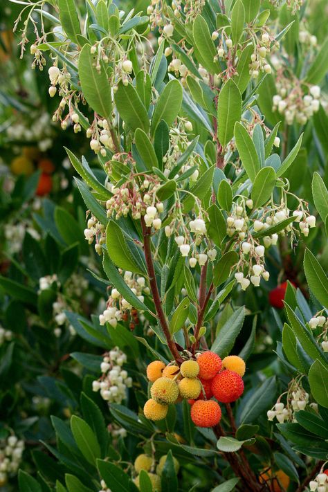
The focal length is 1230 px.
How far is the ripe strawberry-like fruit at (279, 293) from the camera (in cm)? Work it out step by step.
Edge pixels: (283, 281), (278, 309)
Real size ≈ 2.4 cm
Size in the image = √((283 − 278)² + (309 − 281)²) = 28 px
Depth = focal length × real size / size in the image = 1230 × 2.4 / 28 = 105.4 cm
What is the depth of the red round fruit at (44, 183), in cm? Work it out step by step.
Edge pixels: (47, 173), (41, 197)
Real size ≈ 2.9 cm
Size in the image = √((47 − 41)² + (197 − 173)²) = 25 px
Depth = focal length × real size / size in the image = 1230 × 2.9 / 25 = 142.7 cm
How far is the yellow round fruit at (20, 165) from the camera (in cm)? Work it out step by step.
Edge pixels: (10, 165), (33, 165)
Real size ≈ 2.8 cm
Size in the image = 33 − 10 = 23 px
Depth = focal length × real size / size in the image = 1230 × 2.8 / 23 = 149.7 cm
